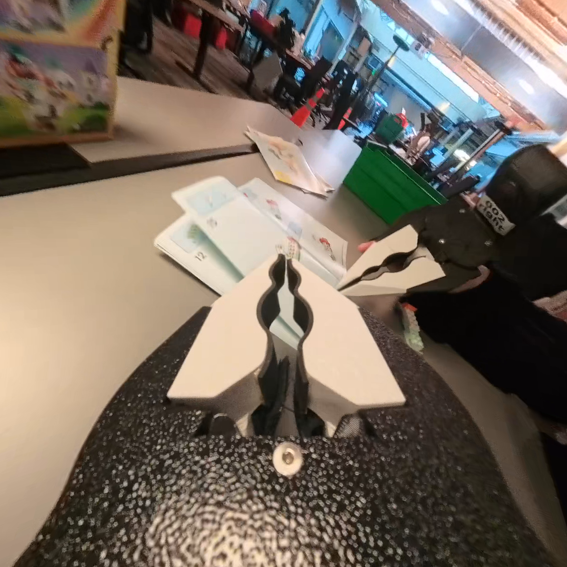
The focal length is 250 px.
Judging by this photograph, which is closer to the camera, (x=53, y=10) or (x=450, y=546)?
(x=450, y=546)

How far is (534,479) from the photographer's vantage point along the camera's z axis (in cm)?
26.5

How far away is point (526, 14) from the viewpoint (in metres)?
3.748

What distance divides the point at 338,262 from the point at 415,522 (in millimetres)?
312

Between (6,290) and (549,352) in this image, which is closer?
(6,290)

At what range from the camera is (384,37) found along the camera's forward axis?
4960 millimetres

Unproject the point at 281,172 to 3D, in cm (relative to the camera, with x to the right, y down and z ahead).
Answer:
(-0.4, -19.5, 43.7)

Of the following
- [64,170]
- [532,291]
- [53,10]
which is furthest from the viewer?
[532,291]

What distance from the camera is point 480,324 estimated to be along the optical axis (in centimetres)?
33.3

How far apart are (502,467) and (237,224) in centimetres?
36.3

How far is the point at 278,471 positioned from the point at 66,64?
28.1 centimetres

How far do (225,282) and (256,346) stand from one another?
0.139 m

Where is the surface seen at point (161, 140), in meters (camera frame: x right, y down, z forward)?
(-0.147, -0.173, 0.302)

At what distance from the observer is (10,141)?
0.592 feet

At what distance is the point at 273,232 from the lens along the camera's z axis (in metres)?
0.277

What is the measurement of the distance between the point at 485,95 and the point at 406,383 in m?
7.198

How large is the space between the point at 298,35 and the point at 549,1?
11.798ft

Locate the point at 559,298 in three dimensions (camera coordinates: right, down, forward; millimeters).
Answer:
(4105, 216, 3679)

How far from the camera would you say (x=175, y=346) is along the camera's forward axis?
7.9cm

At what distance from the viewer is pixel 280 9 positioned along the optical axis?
4.980 m

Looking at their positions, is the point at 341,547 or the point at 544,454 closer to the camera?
the point at 341,547

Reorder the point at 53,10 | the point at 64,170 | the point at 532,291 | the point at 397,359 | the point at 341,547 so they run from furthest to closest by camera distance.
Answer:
the point at 532,291 > the point at 64,170 > the point at 53,10 > the point at 397,359 > the point at 341,547

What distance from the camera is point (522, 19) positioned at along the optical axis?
12.346 ft
